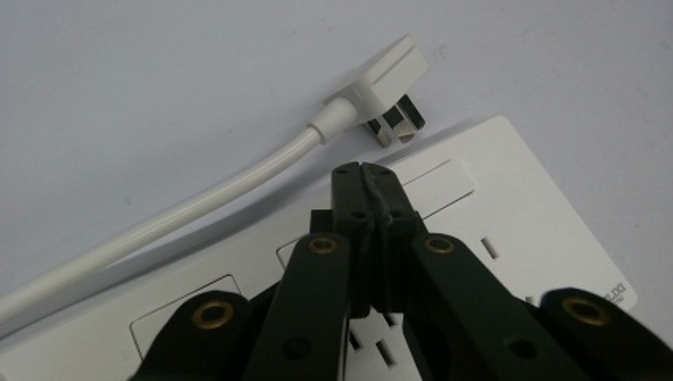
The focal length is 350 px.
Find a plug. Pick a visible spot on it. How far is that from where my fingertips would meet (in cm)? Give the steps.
Where the fingertips would meet: at (367, 196), depth ≈ 11.2 cm
Plug: at (375, 91), depth ≈ 12.2 cm
Ahead = object depth − fingertip depth = 12.2 − 11.2 = 1.0 cm
Right of the fingertips ≈ 0.4 cm
Down from the fingertips ≈ -3.7 cm
Total distance = √(ahead² + right² + down²) = √(1.0² + 0.4² + (-3.7)²) = 3.9 cm
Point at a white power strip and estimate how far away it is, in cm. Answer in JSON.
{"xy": [486, 197], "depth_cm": 12.3}
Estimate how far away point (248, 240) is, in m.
0.105
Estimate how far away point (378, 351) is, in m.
0.100
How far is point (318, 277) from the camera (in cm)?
6.4
